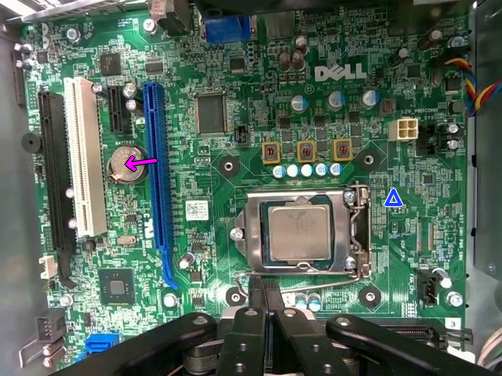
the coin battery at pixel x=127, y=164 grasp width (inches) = 1
